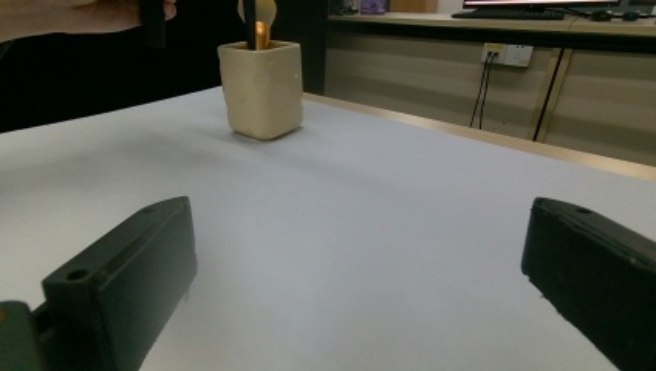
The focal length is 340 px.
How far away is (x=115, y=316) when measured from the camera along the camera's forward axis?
0.06 meters

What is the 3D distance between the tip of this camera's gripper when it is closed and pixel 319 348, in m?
0.10

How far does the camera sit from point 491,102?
4.509 feet

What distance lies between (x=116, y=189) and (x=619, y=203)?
1.516 ft

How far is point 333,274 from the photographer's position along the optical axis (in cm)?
22.4

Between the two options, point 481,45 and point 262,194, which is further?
point 481,45

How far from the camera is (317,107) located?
0.55 meters

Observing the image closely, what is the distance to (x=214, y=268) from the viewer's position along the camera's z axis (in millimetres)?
230

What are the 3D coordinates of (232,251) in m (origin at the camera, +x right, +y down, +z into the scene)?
(-0.069, 0.049, 0.245)

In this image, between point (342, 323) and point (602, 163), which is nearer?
point (342, 323)

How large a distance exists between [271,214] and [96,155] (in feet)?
0.85

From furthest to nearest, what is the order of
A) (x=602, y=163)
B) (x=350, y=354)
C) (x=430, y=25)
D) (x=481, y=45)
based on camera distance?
(x=481, y=45) → (x=430, y=25) → (x=602, y=163) → (x=350, y=354)

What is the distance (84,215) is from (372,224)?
0.24 meters

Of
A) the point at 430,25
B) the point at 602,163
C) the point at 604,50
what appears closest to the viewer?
the point at 602,163

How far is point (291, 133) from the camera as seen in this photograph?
45.0cm

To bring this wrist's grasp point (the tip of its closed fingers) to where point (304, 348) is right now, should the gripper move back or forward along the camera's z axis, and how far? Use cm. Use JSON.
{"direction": "forward", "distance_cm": 6.4}

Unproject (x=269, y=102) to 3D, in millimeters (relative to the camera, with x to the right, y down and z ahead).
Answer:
(-68, -97, 400)

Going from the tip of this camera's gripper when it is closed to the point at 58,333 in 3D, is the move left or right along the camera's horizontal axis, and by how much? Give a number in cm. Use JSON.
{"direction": "left", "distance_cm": 5.2}

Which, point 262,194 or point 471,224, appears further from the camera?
point 262,194

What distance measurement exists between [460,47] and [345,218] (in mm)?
1330

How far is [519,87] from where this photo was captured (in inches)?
50.95

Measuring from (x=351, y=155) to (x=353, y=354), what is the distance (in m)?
0.25

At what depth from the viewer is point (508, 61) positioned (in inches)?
49.80

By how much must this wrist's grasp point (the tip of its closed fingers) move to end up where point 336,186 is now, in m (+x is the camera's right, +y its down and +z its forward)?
(0.000, -0.005, 0.214)

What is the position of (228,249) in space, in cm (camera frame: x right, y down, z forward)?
(-7.2, 4.8, 24.7)

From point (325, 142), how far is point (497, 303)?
27.3 centimetres

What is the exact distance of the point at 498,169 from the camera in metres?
0.35
